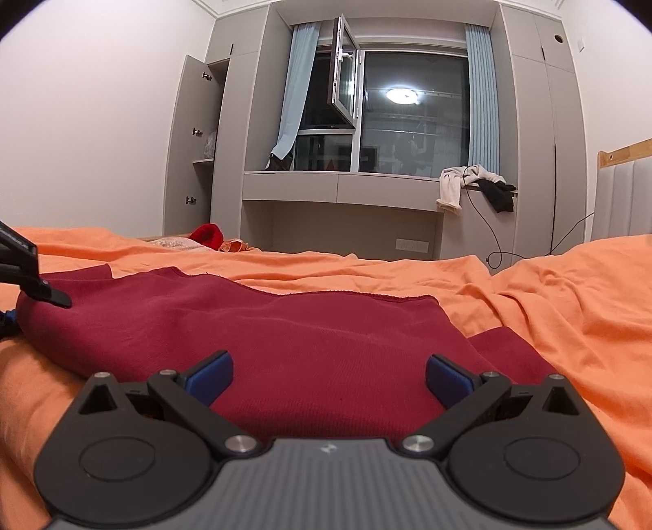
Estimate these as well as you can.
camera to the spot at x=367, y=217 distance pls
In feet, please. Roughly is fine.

8 ft

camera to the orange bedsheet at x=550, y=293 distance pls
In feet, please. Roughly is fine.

1 ft

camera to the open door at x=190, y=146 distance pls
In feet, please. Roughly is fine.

7 ft

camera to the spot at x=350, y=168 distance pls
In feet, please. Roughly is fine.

8 ft

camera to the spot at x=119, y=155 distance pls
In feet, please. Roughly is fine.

5 ft

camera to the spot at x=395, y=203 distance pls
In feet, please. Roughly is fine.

6 ft

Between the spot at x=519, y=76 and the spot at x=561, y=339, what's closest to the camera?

The spot at x=561, y=339

